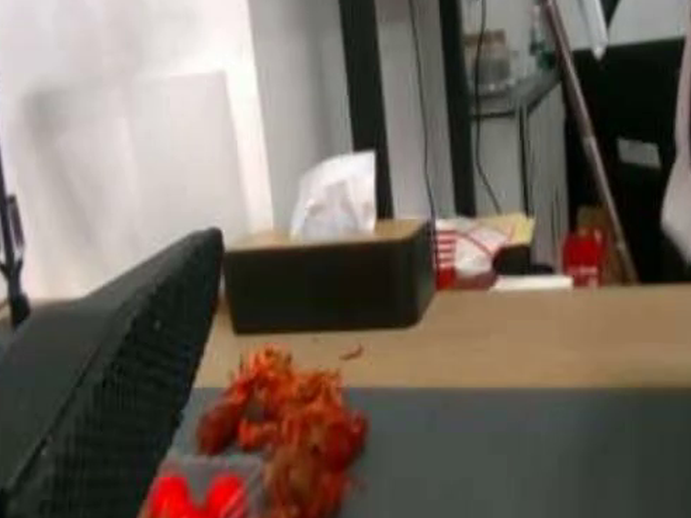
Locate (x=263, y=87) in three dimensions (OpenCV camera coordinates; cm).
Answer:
(-10.2, -16.6, 89.1)

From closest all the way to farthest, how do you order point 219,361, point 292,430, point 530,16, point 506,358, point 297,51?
point 292,430 < point 506,358 < point 219,361 < point 297,51 < point 530,16

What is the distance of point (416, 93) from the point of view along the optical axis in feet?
4.06

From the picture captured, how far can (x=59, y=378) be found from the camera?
3.53 inches

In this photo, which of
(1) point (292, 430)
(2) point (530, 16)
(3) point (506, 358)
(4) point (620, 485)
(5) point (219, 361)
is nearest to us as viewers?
(4) point (620, 485)

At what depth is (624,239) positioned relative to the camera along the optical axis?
108.96 inches

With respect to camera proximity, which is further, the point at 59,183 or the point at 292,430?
the point at 59,183

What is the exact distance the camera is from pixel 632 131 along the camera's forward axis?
2.63m

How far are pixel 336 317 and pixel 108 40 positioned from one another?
17.60 inches

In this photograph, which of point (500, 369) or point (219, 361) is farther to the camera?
point (219, 361)

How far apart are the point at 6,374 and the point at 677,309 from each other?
68.6 centimetres

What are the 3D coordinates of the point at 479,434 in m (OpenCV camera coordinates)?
(0.107, 0.104, 0.533)

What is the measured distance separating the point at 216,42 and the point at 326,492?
0.56 meters

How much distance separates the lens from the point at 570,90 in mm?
2577

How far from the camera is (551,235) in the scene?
8.800ft

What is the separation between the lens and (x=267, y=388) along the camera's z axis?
1.965ft

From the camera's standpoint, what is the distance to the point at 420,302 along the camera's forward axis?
0.77m

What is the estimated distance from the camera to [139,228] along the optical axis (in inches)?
39.50

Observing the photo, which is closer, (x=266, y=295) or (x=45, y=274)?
(x=266, y=295)

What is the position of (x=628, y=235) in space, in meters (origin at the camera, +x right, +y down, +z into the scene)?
(1.206, -0.074, 2.760)

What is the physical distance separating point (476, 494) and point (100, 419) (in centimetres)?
40.9

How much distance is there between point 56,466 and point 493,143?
6.158 feet

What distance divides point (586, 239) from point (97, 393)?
2867mm
